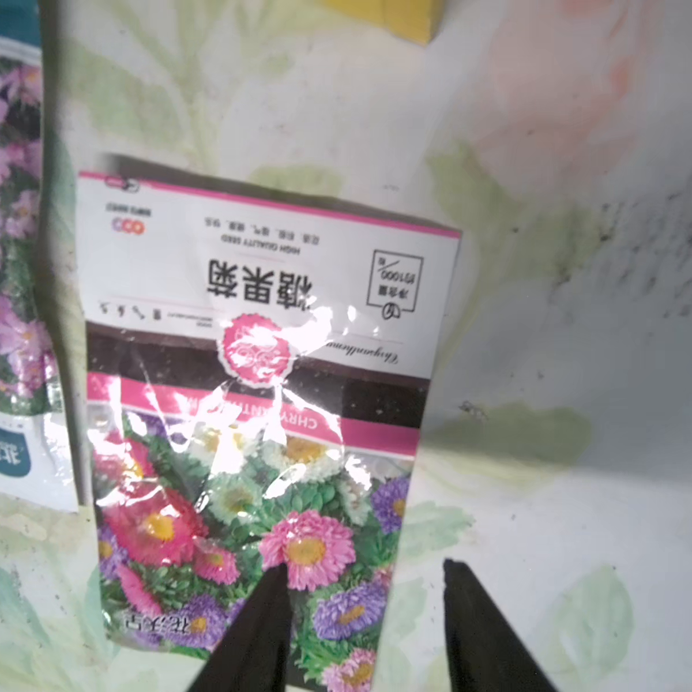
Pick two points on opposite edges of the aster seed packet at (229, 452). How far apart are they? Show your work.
True size: about 17.4 cm
Edge pixels: (196, 656), (270, 202)
Size in pixels = sqrt((270 - 196)^2 + (656 - 202)^2) = 460 px
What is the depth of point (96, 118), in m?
0.116
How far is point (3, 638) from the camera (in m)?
0.185
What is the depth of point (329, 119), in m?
0.110
